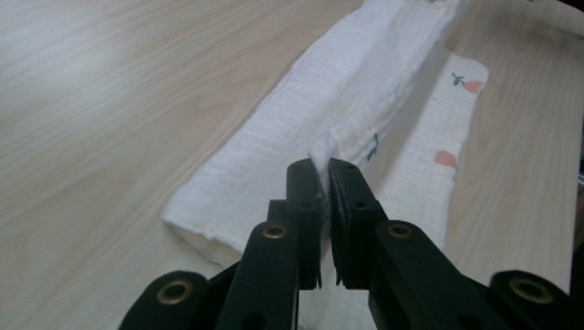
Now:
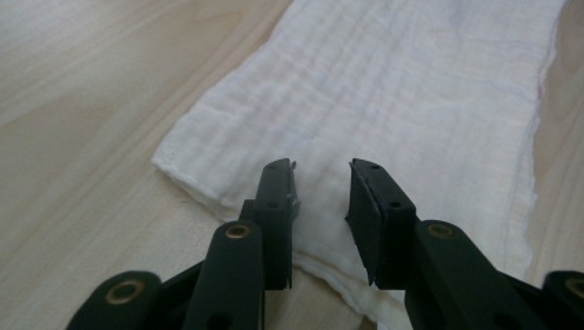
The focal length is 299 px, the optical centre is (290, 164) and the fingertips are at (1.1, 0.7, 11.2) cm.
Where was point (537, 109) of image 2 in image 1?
[454, 174]
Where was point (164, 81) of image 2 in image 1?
[173, 157]
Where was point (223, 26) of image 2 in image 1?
[218, 114]
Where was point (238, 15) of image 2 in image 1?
[229, 106]
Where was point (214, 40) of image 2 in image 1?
[210, 125]
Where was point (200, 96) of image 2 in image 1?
[198, 168]
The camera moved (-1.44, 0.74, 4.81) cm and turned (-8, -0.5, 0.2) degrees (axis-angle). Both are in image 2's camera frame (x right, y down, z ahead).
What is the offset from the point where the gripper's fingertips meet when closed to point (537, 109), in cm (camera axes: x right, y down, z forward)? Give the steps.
In image 1: (454, 174)
Lens distortion: small
Without the rotation = (454, 174) rotated by (8, 0.5, -0.2) degrees = (458, 131)
Shift in x = 458 - 537 = -79 px
Pixels from centre = 458 - 290 = 168 px
Depth = (focal length * move right - pixels from centre * move ahead) / shift = (299 * (-1.44) - 168 * 4.81) / (-79) = (-430.56 - 808.08) / (-79) = -1238.64 / (-79) = 15.7 cm
Right of the camera = (x - centre x) * depth / focal length = (537 - 290) * 15.7 / 299 = 13.0 cm
Down from the camera = (y - centre y) * depth / focal length = (109 - 164) * 15.7 / 299 = -2.9 cm
From the fingertips = (right, down, depth) - fingertips = (13.0, -2.9, 15.7) - (1.1, 0.7, 11.2) = (11.9, -3.6, 4.5) cm
Between the fingers? no
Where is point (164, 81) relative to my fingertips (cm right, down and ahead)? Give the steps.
In image 1: (173, 157)
Lens distortion: small
Without the rotation = (173, 157) rotated by (8, 0.5, -0.2) degrees = (174, 115)
Shift in y = 115 - 81 = 34 px
Pixels from centre = 115 - 164 = -49 px
Depth = (focal length * move down - pixels from centre * move ahead) / shift = (299 * 0.74 - (-49) * 4.81) / 34 = (221.26 - (-235.69)) / 34 = 456.95 / 34 = 13.4 cm
Right of the camera = (x - centre x) * depth / focal length = (164 - 290) * 13.4 / 299 = -5.6 cm
Down from the camera = (y - centre y) * depth / focal length = (81 - 164) * 13.4 / 299 = -3.7 cm
From the fingertips = (right, down, depth) - fingertips = (-5.6, -3.7, 13.4) - (1.1, 0.7, 11.2) = (-6.7, -4.4, 2.2) cm
Between the fingers? no
